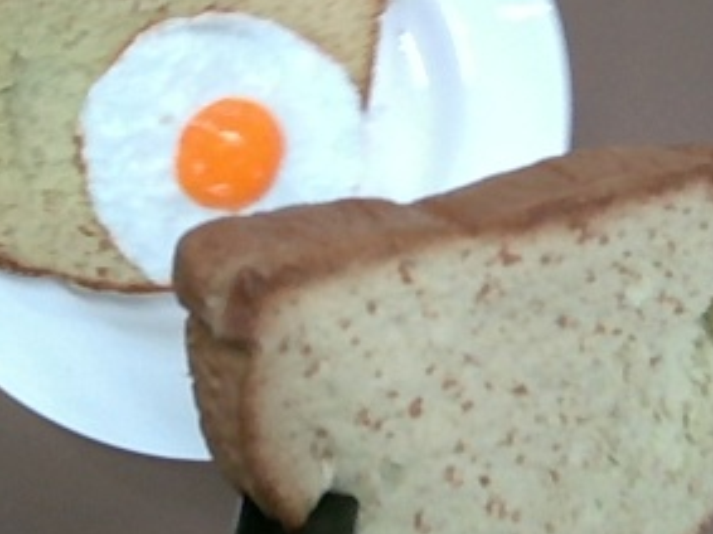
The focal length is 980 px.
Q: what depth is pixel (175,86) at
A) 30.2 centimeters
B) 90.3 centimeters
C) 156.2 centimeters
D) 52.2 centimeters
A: A
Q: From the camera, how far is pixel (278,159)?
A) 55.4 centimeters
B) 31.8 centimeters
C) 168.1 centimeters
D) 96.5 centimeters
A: B
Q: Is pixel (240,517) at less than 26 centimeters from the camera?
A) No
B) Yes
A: B
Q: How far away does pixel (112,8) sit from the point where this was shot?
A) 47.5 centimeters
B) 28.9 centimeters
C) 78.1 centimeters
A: B
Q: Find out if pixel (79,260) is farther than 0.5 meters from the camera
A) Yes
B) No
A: B
